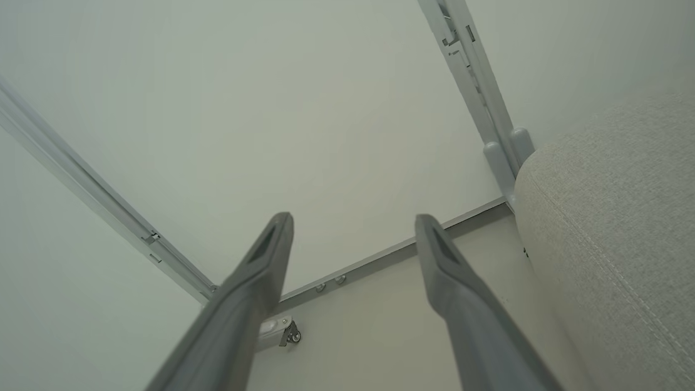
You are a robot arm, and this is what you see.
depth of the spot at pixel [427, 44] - 26.2 inches
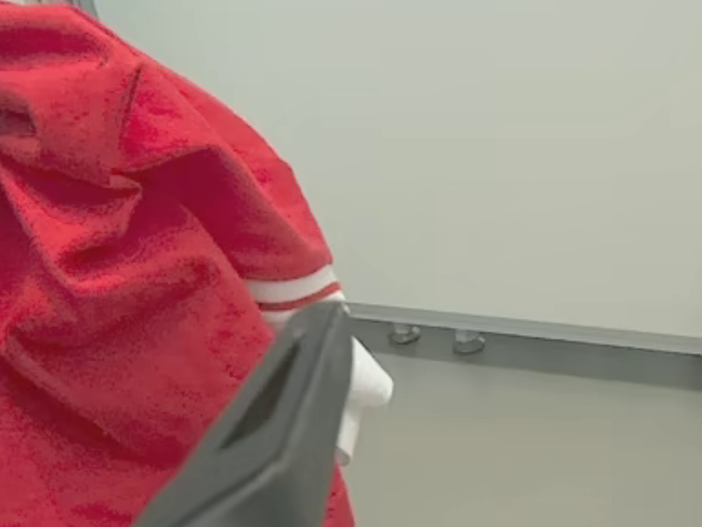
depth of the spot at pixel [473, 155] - 34.9 inches
